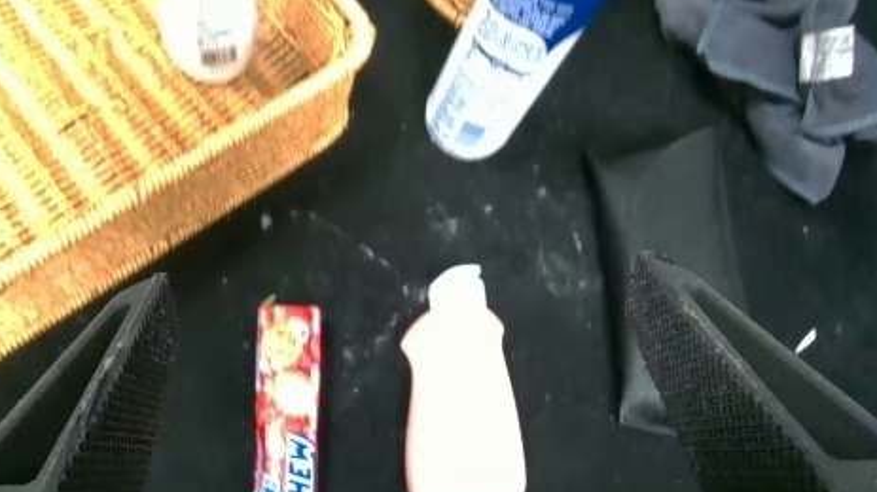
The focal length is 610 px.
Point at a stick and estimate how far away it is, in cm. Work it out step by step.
Pixel: (292, 447)
Edges: (257, 452), (318, 453)
Span in the image = √((318 - 257)² + (453 - 452)²) = 61 px
Physical span ≈ 2.7 cm
Depth = focal length × physical span / span in the image = 610 × 2.7 / 61 = 27.0 cm
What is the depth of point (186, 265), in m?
0.31
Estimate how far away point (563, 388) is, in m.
0.32
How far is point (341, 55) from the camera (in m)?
0.29
